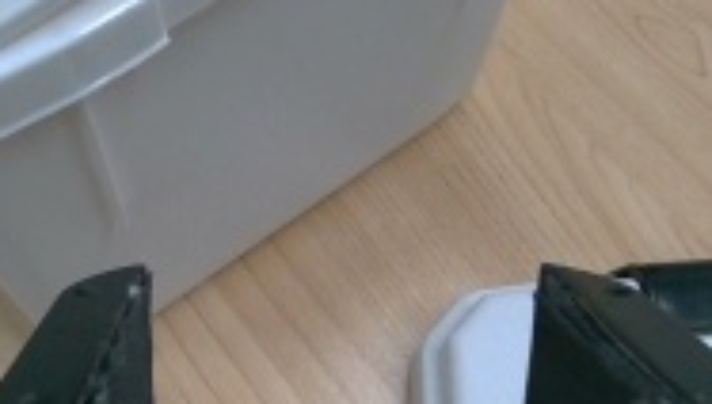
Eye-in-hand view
What depth would a depth sensor at the camera report for point [356, 62]?
Answer: Around 19.5 cm
Point [633, 249] — depth?
Answer: Around 25.5 cm
Tell me how far into the scene point [199, 104] sits, measured from the camera.
Answer: Around 16.2 cm
nearer the camera? point [340, 169] or point [698, 32]
Answer: Point [340, 169]
What's the z-distance of point [161, 276] from the camera?
Answer: Around 21.0 cm
what's the real distance point [340, 169] to point [531, 36]
Answer: Around 9.7 cm
Estimate the distance that separates point [161, 276] and point [356, 62].
Answer: Around 7.3 cm
